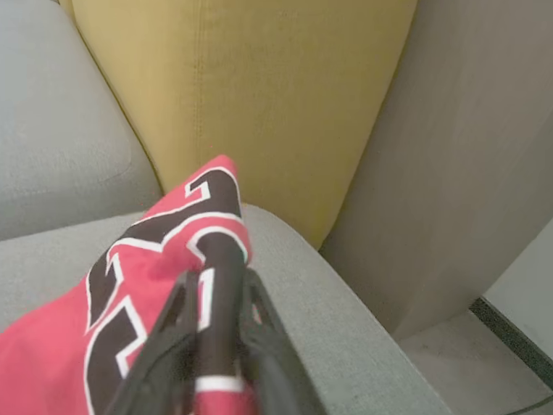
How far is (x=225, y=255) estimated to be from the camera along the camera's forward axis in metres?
0.098

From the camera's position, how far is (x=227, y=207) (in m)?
0.114

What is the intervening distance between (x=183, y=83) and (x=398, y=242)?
0.410m

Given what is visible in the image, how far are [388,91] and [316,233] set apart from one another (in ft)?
0.803

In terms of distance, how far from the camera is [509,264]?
0.713 meters

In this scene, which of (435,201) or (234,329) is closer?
(234,329)

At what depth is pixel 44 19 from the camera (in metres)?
0.876

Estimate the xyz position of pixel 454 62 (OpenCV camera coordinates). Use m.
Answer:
(0.200, -0.164, 0.464)

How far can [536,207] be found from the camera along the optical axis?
1.913 feet

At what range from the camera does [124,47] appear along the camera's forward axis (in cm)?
57.9

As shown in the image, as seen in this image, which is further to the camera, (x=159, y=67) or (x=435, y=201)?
(x=435, y=201)

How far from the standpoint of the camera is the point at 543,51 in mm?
393

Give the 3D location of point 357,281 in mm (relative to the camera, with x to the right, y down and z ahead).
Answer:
(151, 140, 698)

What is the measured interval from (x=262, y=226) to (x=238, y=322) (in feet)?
1.021

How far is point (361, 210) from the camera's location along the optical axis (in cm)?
64.6

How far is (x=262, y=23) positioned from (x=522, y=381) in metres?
0.719

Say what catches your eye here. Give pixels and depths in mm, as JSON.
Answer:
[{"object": "yellow backrest", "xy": [241, 70], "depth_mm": 400}]

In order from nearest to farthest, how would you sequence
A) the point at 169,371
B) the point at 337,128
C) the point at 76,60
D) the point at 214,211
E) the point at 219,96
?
the point at 169,371
the point at 214,211
the point at 219,96
the point at 337,128
the point at 76,60
